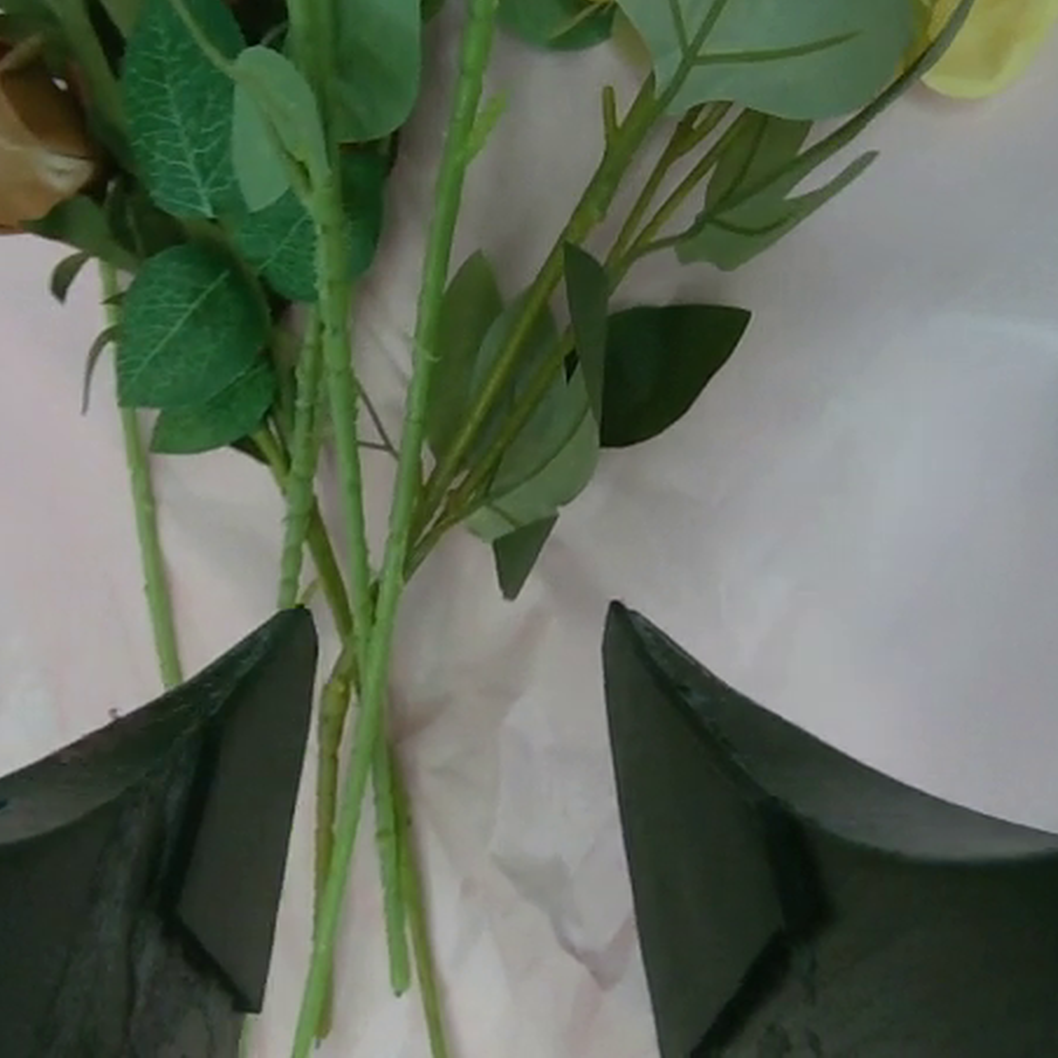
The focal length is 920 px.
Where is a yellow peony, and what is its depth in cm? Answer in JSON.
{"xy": [1021, 3], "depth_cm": 16.0}
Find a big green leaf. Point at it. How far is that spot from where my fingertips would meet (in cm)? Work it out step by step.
Where the fingertips would meet: pixel (459, 628), depth ≈ 14.9 cm
Big green leaf: pixel (745, 22), depth ≈ 14.5 cm
Ahead = object depth − fingertip depth = 14.5 − 14.9 = -0.4 cm
Right of the fingertips ≈ 4.6 cm
Down from the fingertips ≈ -9.7 cm
Total distance = √(ahead² + right² + down²) = √((-0.4)² + 4.6² + (-9.7)²) = 10.7 cm
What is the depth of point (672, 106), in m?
0.157
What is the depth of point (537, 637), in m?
0.229
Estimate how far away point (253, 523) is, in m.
0.257
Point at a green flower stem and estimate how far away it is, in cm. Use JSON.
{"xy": [141, 483], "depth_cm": 26.5}
